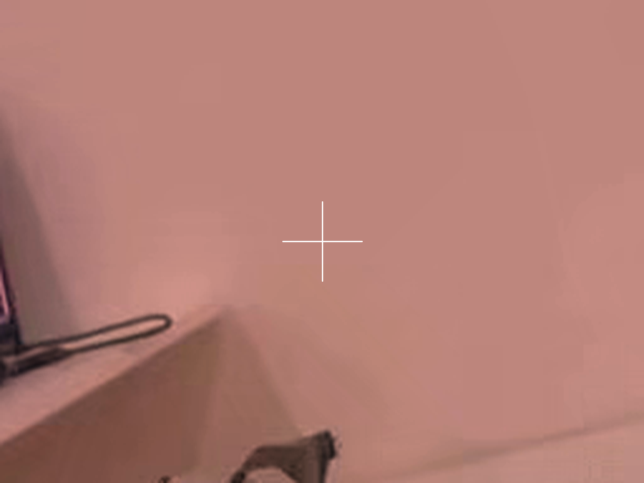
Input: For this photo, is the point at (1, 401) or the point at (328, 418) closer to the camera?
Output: The point at (1, 401).
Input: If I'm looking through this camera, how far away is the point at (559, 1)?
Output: 68.0 cm.
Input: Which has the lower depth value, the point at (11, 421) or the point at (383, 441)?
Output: The point at (11, 421).
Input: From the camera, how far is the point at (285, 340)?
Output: 79.4 cm.
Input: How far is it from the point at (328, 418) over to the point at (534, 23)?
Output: 40.6 cm.
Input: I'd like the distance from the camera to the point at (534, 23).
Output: 68.8 cm.
